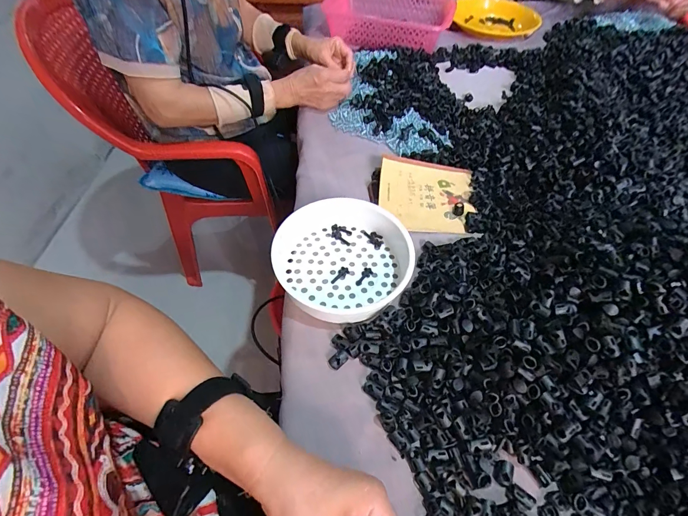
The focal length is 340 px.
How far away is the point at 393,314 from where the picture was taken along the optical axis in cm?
38.1

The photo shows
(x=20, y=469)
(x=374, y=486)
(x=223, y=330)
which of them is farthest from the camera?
(x=223, y=330)

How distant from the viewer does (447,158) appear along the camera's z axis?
1.919ft

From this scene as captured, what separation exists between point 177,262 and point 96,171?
0.641 meters

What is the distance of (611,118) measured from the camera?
1.704 ft

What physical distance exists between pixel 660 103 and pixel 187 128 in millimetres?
913

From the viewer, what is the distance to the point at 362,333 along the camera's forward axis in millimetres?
377

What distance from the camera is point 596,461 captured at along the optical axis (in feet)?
0.997

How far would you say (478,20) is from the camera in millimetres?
942

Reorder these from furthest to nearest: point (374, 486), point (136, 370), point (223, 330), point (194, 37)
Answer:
point (223, 330), point (194, 37), point (136, 370), point (374, 486)

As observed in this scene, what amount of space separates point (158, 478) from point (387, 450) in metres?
0.195

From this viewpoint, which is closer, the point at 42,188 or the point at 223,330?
the point at 223,330

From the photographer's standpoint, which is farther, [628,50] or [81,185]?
[81,185]

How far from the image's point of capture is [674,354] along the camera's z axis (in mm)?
302

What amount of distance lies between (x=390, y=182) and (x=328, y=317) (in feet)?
0.822

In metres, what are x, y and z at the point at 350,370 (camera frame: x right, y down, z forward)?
(0.007, 0.119, 0.362)

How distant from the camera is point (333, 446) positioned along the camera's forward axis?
1.045ft

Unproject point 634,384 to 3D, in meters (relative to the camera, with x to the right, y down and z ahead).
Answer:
(0.268, 0.116, 0.316)

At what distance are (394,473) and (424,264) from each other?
0.231 metres

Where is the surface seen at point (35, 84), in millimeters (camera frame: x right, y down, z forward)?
(-1060, -596, 1178)

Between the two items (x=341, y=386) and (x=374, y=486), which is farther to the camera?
(x=341, y=386)

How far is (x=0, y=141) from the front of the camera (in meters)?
1.253

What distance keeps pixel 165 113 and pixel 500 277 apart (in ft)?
1.902
